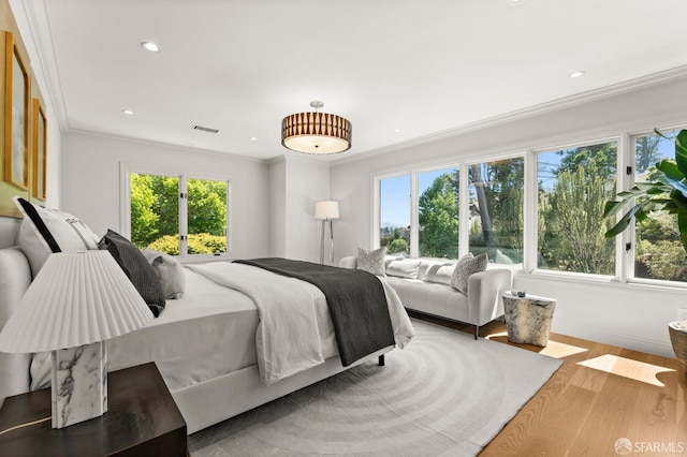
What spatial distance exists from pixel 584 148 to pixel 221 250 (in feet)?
18.4

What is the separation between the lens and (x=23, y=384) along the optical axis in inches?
45.6

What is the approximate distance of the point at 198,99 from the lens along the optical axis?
11.0 ft

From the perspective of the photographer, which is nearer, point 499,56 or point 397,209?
point 499,56

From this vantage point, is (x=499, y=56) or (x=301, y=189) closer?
(x=499, y=56)

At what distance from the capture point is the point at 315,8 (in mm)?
1971

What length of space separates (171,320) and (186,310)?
0.44 feet

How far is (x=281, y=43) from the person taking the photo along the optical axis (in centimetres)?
234

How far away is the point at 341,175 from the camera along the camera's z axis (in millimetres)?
6156

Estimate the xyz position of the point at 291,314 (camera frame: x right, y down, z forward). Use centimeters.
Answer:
(-32, 54, 193)

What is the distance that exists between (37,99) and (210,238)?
141 inches

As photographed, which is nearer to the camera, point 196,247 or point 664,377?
point 664,377

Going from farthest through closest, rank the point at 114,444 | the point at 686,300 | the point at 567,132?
the point at 567,132
the point at 686,300
the point at 114,444

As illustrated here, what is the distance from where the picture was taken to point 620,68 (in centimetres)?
271

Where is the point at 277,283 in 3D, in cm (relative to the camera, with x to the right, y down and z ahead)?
(-47, 39, 222)

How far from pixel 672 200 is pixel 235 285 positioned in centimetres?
324

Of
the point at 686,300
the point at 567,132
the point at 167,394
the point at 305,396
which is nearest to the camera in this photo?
the point at 167,394

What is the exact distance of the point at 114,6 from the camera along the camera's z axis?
1.97 m

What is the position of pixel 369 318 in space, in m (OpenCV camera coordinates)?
(0.20, 0.68, 2.36)

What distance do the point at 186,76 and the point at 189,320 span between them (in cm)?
235

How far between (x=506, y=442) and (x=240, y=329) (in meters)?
1.60

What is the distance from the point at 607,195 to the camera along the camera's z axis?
3.29 m

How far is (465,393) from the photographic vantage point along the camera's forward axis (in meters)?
2.21
